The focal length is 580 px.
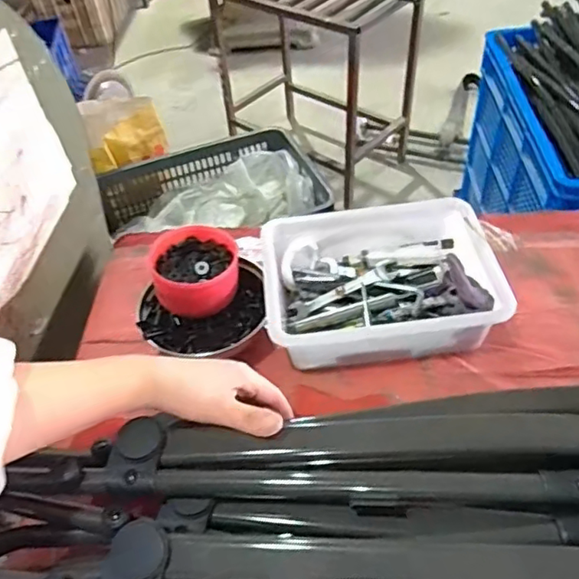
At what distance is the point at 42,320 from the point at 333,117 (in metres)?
1.94

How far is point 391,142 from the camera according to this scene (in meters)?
2.25

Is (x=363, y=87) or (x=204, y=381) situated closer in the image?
(x=204, y=381)

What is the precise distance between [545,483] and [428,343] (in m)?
0.21

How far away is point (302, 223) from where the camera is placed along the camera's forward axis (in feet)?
2.22

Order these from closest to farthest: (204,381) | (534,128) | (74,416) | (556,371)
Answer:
(74,416) → (204,381) → (556,371) → (534,128)

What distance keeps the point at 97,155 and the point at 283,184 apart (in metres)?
0.55

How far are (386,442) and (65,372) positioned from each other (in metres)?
0.25

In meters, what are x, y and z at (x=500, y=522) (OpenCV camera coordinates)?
(0.142, 0.157, 0.390)

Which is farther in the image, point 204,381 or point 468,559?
point 204,381

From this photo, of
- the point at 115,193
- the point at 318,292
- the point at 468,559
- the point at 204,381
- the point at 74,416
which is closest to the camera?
the point at 468,559

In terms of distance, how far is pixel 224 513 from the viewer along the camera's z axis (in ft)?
1.46

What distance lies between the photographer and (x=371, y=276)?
653mm

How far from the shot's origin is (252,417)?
0.45 meters

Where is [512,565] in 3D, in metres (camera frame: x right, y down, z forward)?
(0.139, 0.172, 0.361)

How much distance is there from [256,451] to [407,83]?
217.0 cm

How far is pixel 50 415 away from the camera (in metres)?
0.42

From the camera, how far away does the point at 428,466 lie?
42.6 cm

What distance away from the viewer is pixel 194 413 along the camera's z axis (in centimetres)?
45.5

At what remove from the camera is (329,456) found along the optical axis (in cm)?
43.9

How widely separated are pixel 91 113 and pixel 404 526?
1.63m

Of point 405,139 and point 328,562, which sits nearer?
point 328,562

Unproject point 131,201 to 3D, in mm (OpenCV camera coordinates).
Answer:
(-466, -258, 1708)
